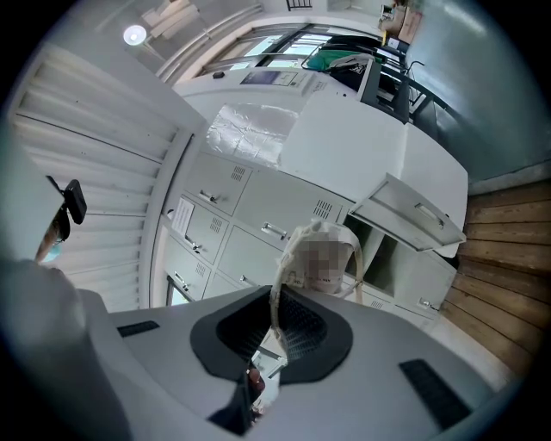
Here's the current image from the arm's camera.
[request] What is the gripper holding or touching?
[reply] The strap of a whitish bag
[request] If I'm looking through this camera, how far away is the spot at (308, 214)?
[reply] About 54 centimetres.
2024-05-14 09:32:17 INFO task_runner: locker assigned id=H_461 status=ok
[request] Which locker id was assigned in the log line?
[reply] H_461
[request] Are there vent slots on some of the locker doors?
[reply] Yes, there are.
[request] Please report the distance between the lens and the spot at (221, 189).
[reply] Maybe 64 centimetres.
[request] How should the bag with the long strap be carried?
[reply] Hold it by its strap and keep the strap from snagging on anything.
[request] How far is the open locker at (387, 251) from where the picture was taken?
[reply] Its depth is about 65 centimetres.
